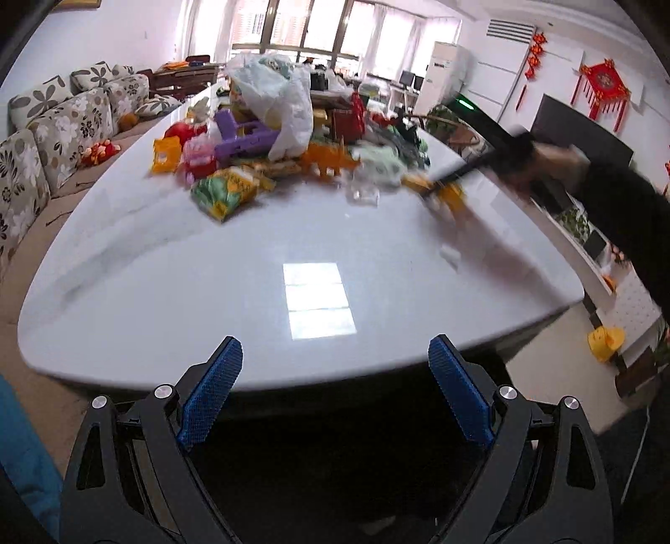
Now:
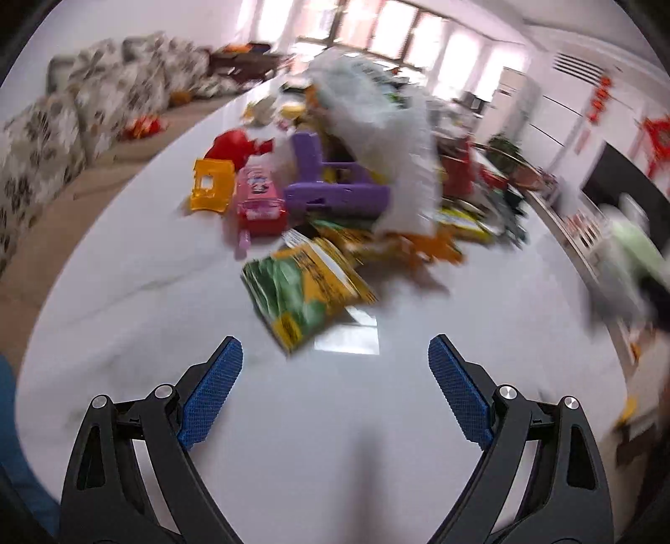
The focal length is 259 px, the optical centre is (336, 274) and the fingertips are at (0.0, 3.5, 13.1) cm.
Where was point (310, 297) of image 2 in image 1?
[231, 191]
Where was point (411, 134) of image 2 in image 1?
[290, 92]
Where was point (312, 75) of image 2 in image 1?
[229, 72]
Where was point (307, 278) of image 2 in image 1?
[229, 183]
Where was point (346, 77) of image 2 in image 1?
[253, 68]
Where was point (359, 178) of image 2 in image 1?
[263, 130]
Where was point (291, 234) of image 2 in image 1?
[220, 170]
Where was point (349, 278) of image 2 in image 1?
[255, 179]
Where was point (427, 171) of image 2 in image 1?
[301, 111]
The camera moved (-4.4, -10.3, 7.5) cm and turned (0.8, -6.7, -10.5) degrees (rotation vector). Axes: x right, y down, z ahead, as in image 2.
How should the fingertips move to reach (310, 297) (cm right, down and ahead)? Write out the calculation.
Same point in image 1: (231, 191)
Lens distortion: too large to triangulate
Estimated depth ~ 15.5 cm
Right of the camera = (x - centre x) * depth / focal length = (310 - 336) * 15.5 / 259 = -1.6 cm
Down from the camera = (y - centre y) * depth / focal length = (297 - 274) * 15.5 / 259 = 1.4 cm
Offset = (right, down, depth) - fingertips = (-1.6, 1.4, 15.5) - (0.0, 3.5, 13.1) = (-1.6, -2.1, 2.4) cm
Would closing now pinch that exact spot? no
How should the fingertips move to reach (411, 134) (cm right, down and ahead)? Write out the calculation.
Same point in image 1: (290, 92)
Lens distortion: too large to triangulate
Estimated depth ~ 19.2 cm
Right of the camera ~ 6.4 cm
Down from the camera ~ -12.0 cm
Offset = (right, down, depth) - fingertips = (6.4, -12.0, 19.2) - (0.0, 3.5, 13.1) = (6.4, -15.5, 6.1) cm
Would closing now pinch that exact spot? no
